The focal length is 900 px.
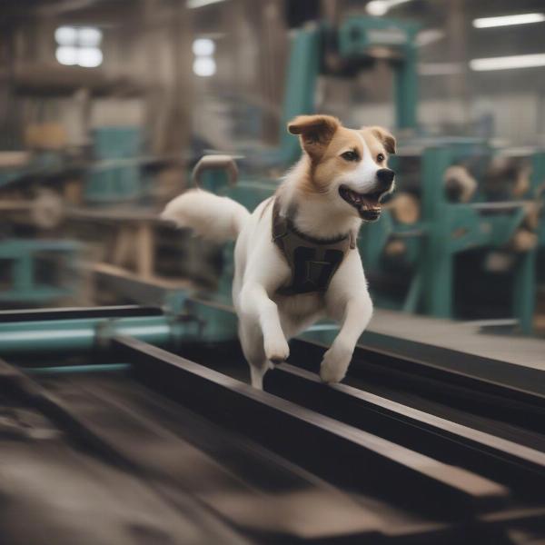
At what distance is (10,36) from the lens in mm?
14391

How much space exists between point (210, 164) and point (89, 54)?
13594 mm

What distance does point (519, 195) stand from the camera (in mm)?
6020

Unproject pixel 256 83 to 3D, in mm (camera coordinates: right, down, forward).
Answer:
(-231, -2753, 13156)

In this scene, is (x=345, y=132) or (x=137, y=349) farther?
(x=137, y=349)

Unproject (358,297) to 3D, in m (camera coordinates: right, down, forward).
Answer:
(0.25, 0.07, 2.67)

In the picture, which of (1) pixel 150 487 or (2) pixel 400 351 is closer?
(1) pixel 150 487

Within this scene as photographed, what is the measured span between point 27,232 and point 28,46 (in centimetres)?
621

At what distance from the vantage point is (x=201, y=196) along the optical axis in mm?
3293

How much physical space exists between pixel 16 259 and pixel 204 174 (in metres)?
1.54

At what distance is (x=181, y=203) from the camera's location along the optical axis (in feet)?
10.7

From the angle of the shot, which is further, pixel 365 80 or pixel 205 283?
pixel 365 80

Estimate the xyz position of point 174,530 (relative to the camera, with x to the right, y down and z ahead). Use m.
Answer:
(-0.17, 0.45, 1.57)

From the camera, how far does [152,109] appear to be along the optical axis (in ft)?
37.9

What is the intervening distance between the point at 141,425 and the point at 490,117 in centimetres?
980

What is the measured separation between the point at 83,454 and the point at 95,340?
1.51 meters

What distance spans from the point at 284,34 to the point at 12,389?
35.0ft

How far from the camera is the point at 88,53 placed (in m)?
16.4

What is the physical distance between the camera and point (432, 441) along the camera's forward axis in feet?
7.64

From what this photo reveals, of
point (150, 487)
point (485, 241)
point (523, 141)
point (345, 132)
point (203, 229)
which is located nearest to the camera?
point (150, 487)

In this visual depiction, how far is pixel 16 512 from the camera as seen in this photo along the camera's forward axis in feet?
5.58

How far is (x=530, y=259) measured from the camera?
6.15 metres

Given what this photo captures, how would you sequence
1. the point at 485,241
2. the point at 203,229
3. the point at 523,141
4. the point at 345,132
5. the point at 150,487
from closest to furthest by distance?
the point at 150,487 < the point at 345,132 < the point at 203,229 < the point at 485,241 < the point at 523,141
